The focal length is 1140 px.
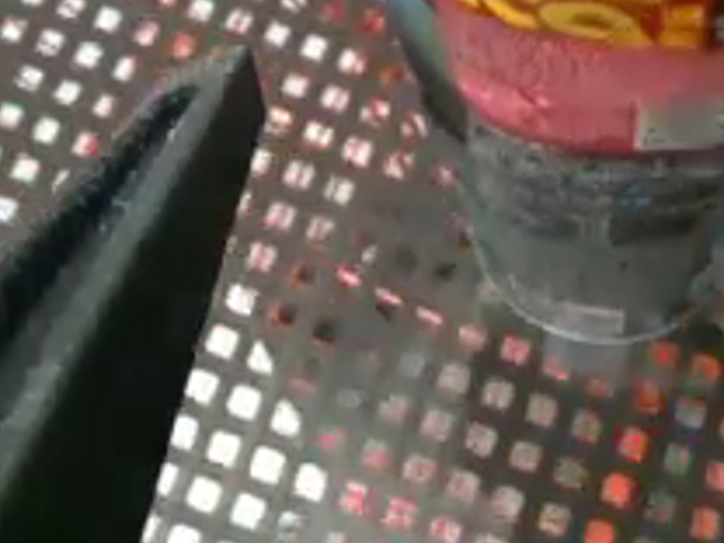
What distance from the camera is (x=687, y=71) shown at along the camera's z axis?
9.4 centimetres

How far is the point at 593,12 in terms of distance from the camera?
0.282 ft

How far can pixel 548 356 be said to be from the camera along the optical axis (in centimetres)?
27.5

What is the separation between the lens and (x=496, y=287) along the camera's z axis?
273mm

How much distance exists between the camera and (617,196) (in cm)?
13.2

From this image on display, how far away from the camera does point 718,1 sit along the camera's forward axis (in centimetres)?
8.2

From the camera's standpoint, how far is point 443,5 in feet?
0.33
